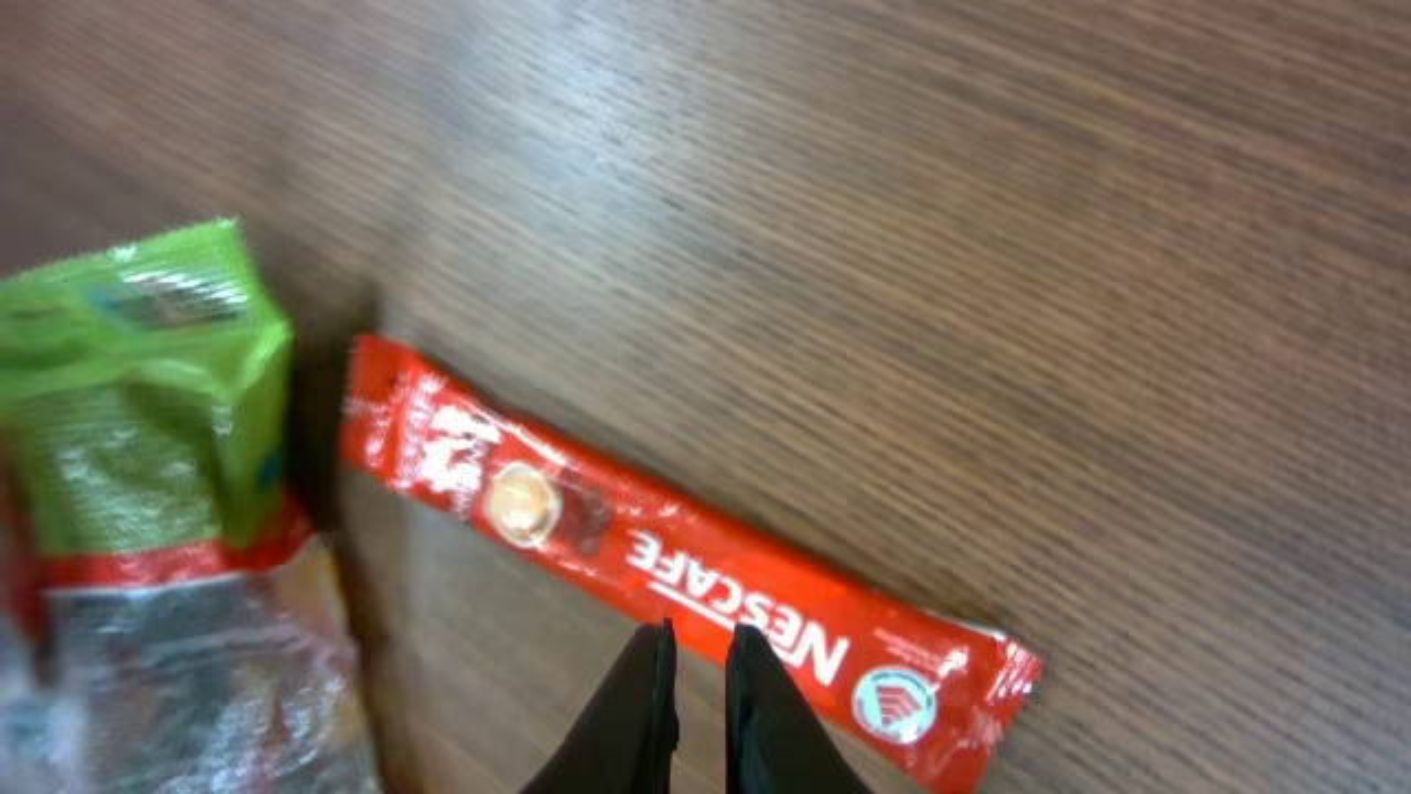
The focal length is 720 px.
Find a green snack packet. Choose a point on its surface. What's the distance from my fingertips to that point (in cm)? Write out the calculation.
Where the fingertips would meet: at (697, 657), depth ≈ 9.5 cm
Green snack packet: at (144, 327), depth ≈ 16.0 cm
Ahead = object depth − fingertip depth = 16.0 − 9.5 = 6.5 cm
Right of the fingertips ≈ -12.5 cm
Down from the fingertips ≈ -5.0 cm
Total distance = √(ahead² + right² + down²) = √(6.5² + (-12.5)² + (-5.0)²) = 14.9 cm
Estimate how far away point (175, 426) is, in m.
0.158
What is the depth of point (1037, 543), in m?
0.133
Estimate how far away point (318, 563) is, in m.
0.174
